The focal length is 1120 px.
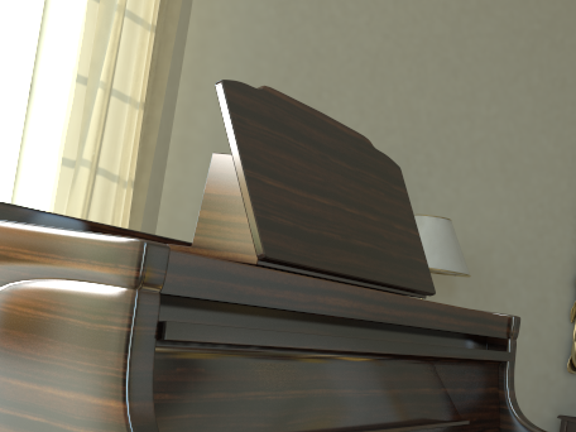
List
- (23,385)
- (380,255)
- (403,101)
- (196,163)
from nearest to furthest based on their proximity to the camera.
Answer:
(23,385)
(380,255)
(196,163)
(403,101)

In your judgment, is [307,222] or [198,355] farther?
[307,222]

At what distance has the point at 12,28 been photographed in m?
4.25

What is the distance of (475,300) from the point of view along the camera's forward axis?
513 cm

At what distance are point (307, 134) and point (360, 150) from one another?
0.77ft

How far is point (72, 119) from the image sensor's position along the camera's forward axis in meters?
3.84

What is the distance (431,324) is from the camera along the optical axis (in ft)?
6.45

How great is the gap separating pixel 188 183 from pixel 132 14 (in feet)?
2.91

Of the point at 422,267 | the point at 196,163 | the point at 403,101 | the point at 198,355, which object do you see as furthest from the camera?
the point at 403,101

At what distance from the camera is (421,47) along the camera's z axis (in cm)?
508

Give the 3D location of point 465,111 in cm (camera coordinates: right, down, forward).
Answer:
(82, -48, 514)

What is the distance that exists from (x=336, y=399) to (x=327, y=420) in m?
0.04

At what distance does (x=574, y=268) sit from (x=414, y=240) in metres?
3.37

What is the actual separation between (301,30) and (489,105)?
0.97m

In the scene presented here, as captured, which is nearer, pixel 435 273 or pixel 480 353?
pixel 480 353

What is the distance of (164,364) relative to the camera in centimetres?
123

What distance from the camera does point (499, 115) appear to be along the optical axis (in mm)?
5192

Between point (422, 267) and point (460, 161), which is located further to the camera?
point (460, 161)

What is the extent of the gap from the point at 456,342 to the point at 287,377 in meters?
0.83

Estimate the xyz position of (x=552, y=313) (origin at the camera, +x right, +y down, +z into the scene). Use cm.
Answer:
(125, 46, 526)

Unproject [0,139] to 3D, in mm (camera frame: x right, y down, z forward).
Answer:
(-1083, -288, 4253)

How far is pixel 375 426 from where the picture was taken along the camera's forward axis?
69.5 inches

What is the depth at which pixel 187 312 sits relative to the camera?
4.35 ft
